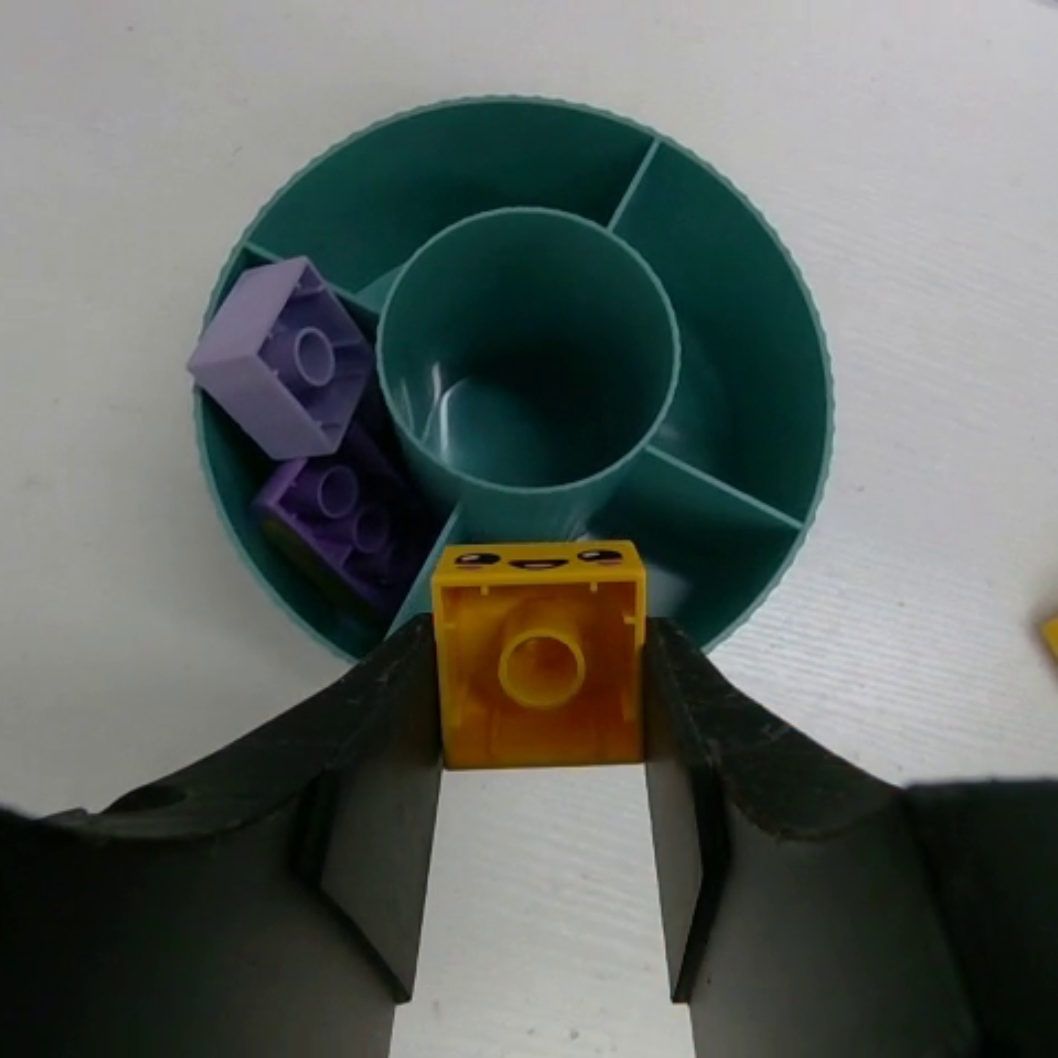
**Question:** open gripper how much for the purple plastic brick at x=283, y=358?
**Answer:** 3.7 cm

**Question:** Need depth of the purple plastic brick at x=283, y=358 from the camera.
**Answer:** 18.8 cm

